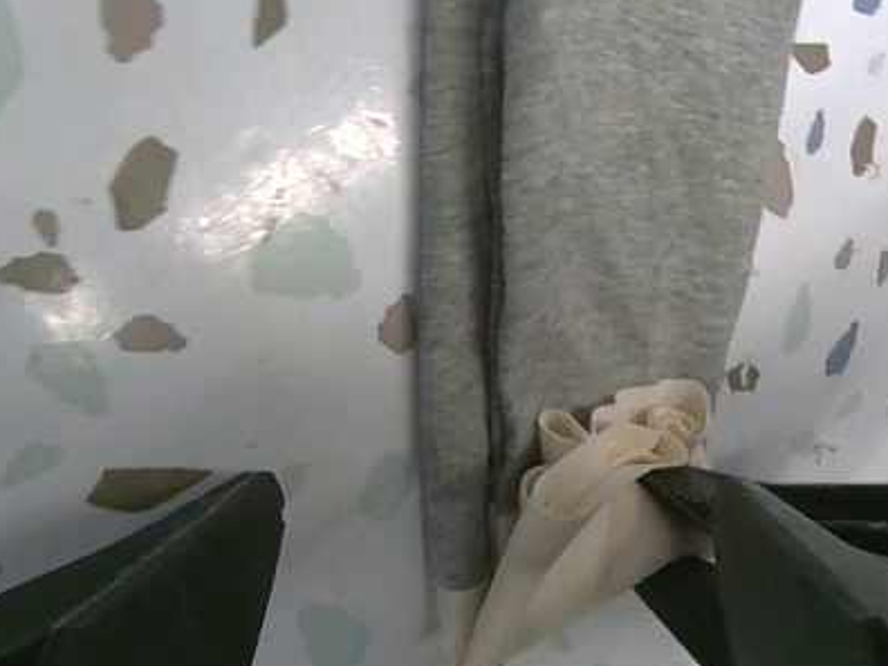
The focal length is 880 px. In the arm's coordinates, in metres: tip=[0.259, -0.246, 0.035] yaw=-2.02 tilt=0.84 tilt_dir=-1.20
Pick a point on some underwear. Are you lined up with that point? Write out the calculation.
Underwear: at (572, 140)
Going straight down, the gripper lands at: (412, 445)
Offset right in the image: about 0.032 m
Offset up in the image: about 0.058 m
Image right, in the arm's axes = (cos(yaw), sin(yaw)) = (cos(-2.02), sin(-2.02)) = (-0.434, -0.901)
Image up, in the arm's axes = (-sin(yaw), cos(yaw)) = (0.901, -0.434)
Move = offset right * image right + offset up * image up = 0.032 * (-0.434, -0.901) + 0.058 * (0.901, -0.434) = (0.038, -0.054) m
Target = tip + move = (0.259, -0.246) + (0.038, -0.054) = (0.297, -0.300) m
Length of the move = sqrt(0.038^2 + (-0.054)^2) = 0.066 m
Lined up (within 0.02 m)? 0.066 >= 0.02, so no
